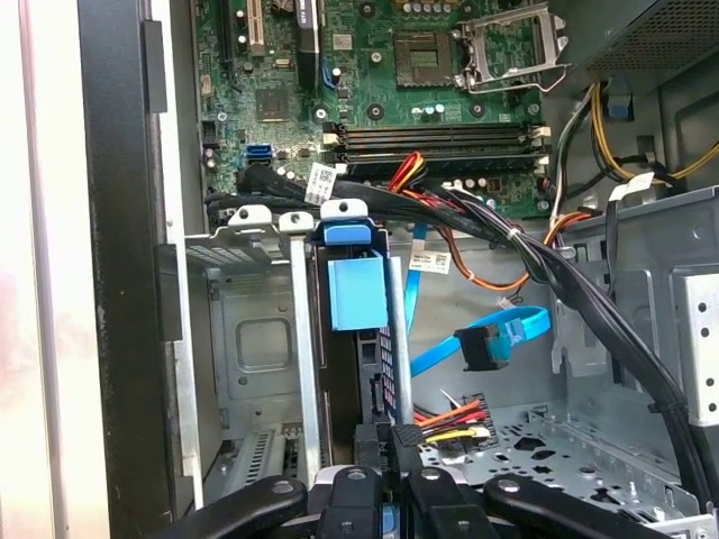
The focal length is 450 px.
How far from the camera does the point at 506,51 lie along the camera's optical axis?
32.5 cm

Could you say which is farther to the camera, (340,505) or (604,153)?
(604,153)

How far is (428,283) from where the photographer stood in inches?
12.95

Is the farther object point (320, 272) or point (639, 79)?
point (639, 79)

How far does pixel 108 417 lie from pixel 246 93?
23.6 cm

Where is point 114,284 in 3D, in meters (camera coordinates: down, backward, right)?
(0.003, -0.138, -0.076)

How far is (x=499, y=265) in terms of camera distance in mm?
334

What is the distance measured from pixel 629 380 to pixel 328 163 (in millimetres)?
233

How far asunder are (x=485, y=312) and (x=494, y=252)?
0.046 metres

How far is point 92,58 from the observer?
0.459 feet

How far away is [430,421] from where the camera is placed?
16.9 cm

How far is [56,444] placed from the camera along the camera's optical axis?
29.7 centimetres

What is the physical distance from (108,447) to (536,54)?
1.129 ft

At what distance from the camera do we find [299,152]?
304mm

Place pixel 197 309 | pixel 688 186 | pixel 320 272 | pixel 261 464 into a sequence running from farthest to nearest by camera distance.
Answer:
pixel 688 186 > pixel 197 309 > pixel 261 464 > pixel 320 272

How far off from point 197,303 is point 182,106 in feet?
0.379

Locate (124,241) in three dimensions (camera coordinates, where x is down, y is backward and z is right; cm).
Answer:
(-1.0, -13.9, -7.3)

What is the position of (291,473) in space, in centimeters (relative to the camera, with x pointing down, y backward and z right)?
(10.5, -23.5, -3.5)

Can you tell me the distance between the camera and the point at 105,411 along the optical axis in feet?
0.448

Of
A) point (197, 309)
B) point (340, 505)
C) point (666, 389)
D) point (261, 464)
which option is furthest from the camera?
point (197, 309)

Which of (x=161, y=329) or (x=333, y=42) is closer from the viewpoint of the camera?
(x=161, y=329)

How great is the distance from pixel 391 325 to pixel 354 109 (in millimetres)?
192

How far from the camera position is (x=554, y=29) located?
1.001ft
